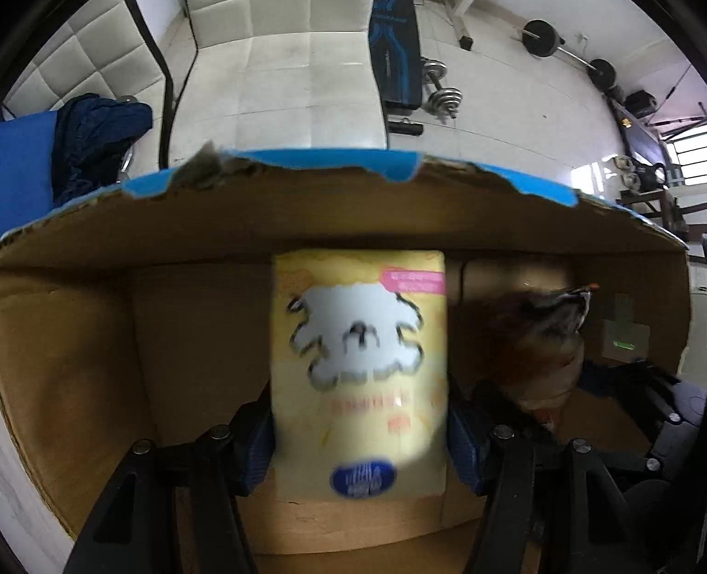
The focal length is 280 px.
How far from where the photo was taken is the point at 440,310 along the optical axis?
0.308ft

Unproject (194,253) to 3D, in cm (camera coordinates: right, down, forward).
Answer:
(-7.2, -1.6, 11.3)

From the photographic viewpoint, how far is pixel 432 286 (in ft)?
0.310

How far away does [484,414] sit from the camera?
0.081m

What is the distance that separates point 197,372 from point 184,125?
0.516m

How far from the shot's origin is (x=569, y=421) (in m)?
0.168

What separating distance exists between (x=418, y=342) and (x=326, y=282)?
37 millimetres

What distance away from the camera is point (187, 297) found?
140 mm

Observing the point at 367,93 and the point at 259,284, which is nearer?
the point at 259,284

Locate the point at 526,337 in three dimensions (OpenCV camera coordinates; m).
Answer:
(0.094, 0.027, 0.132)

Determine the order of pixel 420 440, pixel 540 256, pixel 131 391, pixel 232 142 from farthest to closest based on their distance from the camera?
pixel 232 142 → pixel 540 256 → pixel 131 391 → pixel 420 440

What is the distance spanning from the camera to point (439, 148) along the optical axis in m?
0.940

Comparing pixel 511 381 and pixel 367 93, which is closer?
pixel 511 381

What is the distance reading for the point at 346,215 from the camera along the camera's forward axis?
79mm

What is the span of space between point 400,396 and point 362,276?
4.2 cm

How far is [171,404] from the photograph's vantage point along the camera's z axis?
0.137 m

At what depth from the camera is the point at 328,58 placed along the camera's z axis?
18.40 inches

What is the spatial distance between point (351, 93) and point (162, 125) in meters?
0.401

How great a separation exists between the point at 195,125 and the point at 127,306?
18.19 inches

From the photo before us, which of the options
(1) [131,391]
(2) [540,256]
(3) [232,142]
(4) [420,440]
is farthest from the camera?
(3) [232,142]

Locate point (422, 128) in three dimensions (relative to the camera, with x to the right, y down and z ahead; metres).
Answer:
(0.251, -0.592, 0.908)

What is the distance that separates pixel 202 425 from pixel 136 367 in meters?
0.055

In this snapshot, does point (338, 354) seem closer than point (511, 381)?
Yes
